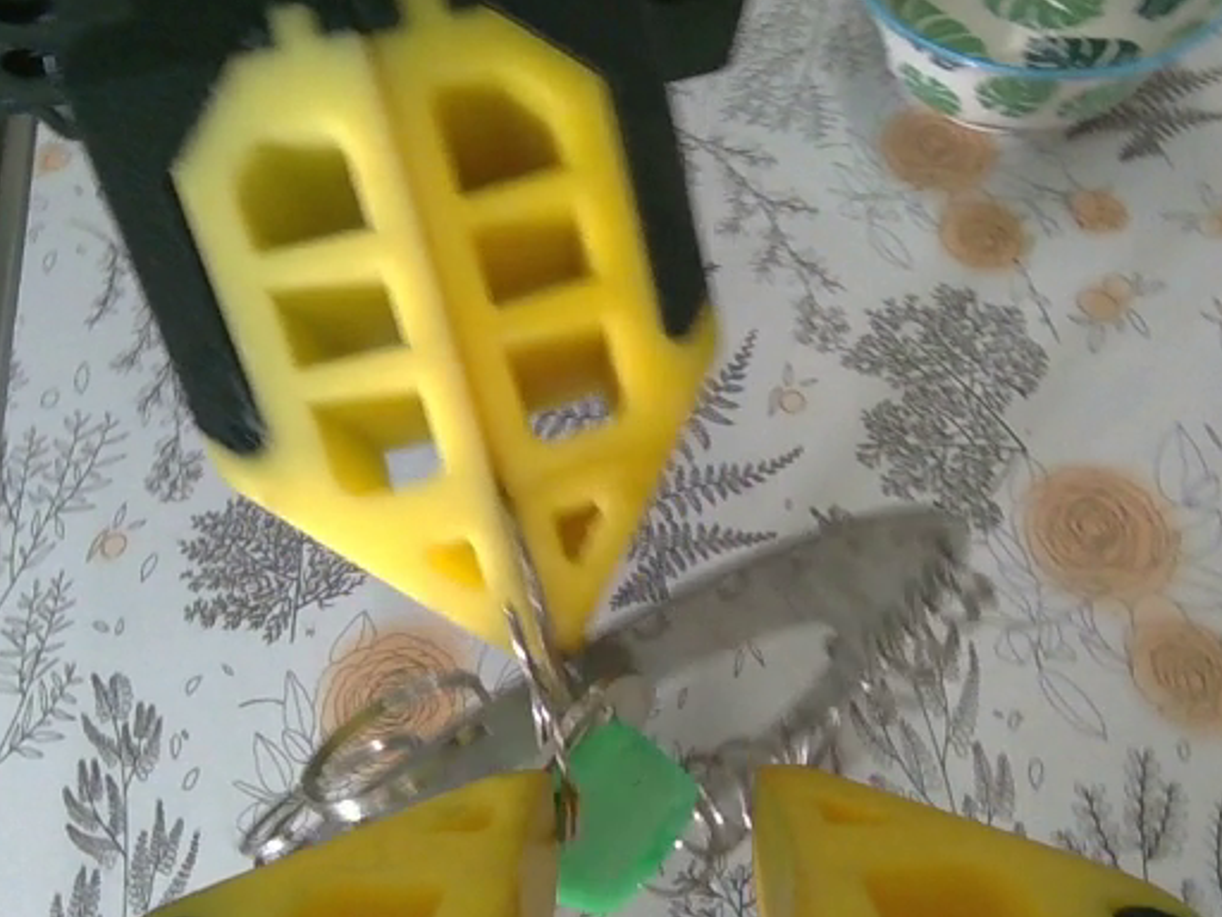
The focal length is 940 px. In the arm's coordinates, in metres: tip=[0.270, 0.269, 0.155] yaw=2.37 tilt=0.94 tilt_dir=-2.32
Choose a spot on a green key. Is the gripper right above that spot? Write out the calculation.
Green key: pixel (626, 817)
Where the gripper would land: (660, 836)
Offset right in the picture ≈ -0.004 m
Offset up in the picture ≈ 0.002 m
Picture right, in the arm's axes = (cos(yaw), sin(yaw)) = (cos(2.37), sin(2.37)) = (-0.717, 0.697)
Picture up, in the arm's axes = (-sin(yaw), cos(yaw)) = (-0.697, -0.717)
Move = offset right * picture right + offset up * picture up = -0.004 * (-0.717, 0.697) + 0.002 * (-0.697, -0.717) = (0.001, -0.004) m
New position = tip + move = (0.270, 0.269) + (0.001, -0.004) = (0.271, 0.265) m
Length of the move = sqrt(0.001^2 + (-0.004)^2) = 0.004 m
Lined up (within 0.02 m)? 0.004 < 0.02, so yes
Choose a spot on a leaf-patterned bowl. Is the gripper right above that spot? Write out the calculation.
Leaf-patterned bowl: pixel (996, 65)
Where the gripper would land: (660, 836)
Offset right in the picture ≈ 0.101 m
Offset up in the picture ≈ 0.212 m
Picture right, in the arm's axes = (cos(yaw), sin(yaw)) = (cos(2.37), sin(2.37)) = (-0.717, 0.697)
Picture up, in the arm's axes = (-sin(yaw), cos(yaw)) = (-0.697, -0.717)
Move = offset right * picture right + offset up * picture up = 0.101 * (-0.717, 0.697) + 0.212 * (-0.697, -0.717) = (-0.220, -0.082) m
New position = tip + move = (0.270, 0.269) + (-0.220, -0.082) = (0.050, 0.187) m
Length of the move = sqrt((-0.220)^2 + (-0.082)^2) = 0.235 m
Lined up (within 0.02 m)? 0.235 >= 0.02, so no
